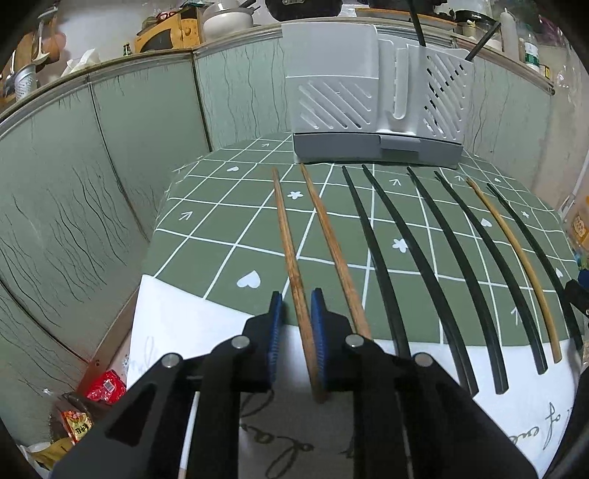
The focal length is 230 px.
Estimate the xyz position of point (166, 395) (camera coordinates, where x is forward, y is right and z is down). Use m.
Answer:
(0.049, -0.039, 0.046)

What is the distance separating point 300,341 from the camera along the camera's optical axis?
110mm

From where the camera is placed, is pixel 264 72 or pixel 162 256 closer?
pixel 162 256

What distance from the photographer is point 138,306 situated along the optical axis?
131 millimetres

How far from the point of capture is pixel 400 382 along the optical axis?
60mm

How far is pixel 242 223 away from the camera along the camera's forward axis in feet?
0.611

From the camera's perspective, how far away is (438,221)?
16.8 cm

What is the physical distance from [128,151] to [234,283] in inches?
25.24

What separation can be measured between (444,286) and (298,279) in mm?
96

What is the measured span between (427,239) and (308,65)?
225mm

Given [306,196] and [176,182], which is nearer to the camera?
[306,196]

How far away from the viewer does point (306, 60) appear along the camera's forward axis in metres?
0.196

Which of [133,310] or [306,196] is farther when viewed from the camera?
[133,310]

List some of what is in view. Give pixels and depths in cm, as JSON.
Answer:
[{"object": "grey utensil holder", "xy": [372, 110], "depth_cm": 21.7}, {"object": "black chopsticks", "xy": [378, 258], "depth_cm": 14.6}, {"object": "green checked tablecloth", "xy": [206, 235], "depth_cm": 17.9}]

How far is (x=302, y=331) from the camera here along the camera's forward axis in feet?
0.372

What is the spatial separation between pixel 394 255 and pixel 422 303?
41 mm

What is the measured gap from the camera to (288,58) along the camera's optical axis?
0.643 feet

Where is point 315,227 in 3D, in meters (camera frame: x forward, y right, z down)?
(0.175, 0.016, -0.014)
